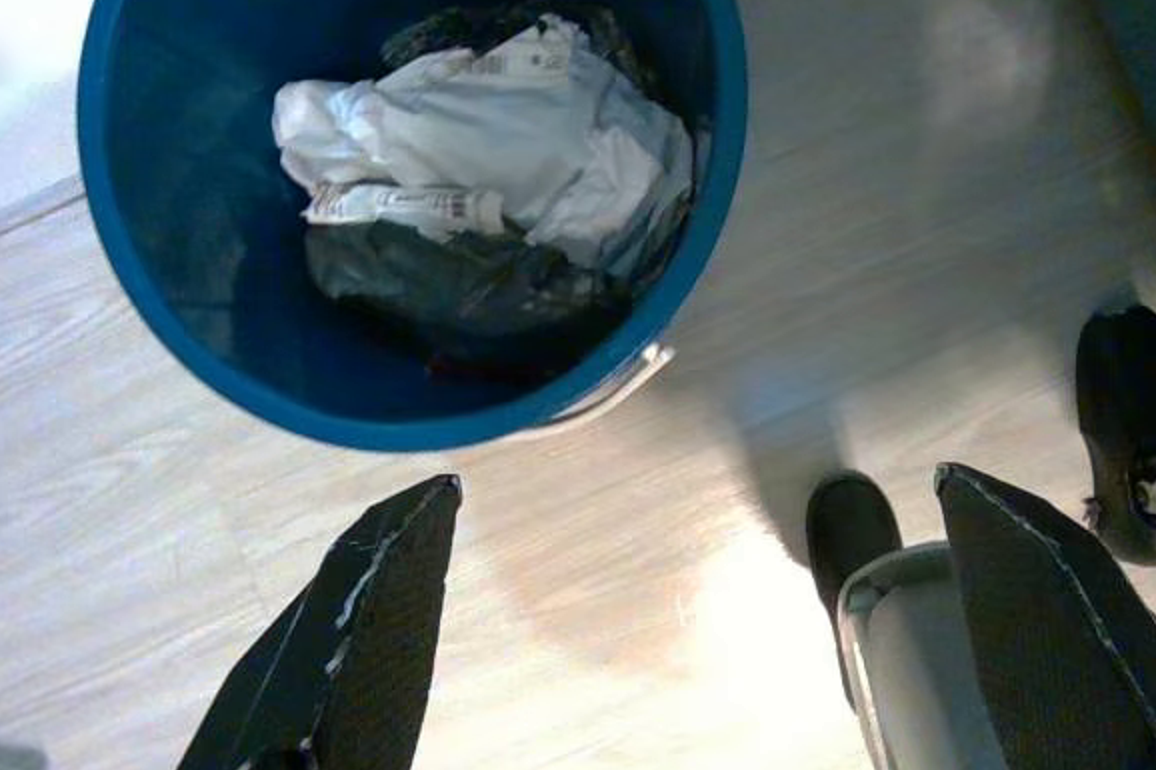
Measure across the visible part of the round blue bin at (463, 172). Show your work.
Physical size ≈ 30.8 cm
Edges: (81, 172), (741, 172)
Size in pixels = 741 − 81 = 660 px
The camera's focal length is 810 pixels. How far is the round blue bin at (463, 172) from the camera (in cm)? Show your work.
Depth = focal length × physical size ÷ size in pixels = 810 × 30.8 ÷ 660 = 37.8 cm
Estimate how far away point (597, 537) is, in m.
0.645
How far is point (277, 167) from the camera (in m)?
0.529
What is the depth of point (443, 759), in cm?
67.0
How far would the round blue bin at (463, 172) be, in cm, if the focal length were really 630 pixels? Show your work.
Depth = focal length × physical size ÷ size in pixels = 630 × 30.8 ÷ 660 = 29.4 cm
